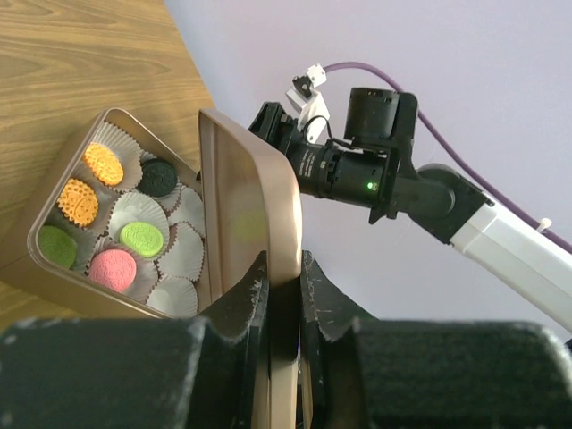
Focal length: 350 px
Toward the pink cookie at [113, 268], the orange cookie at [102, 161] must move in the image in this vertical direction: down.
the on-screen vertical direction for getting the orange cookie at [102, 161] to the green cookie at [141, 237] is down
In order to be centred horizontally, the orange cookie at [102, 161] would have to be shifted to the right.
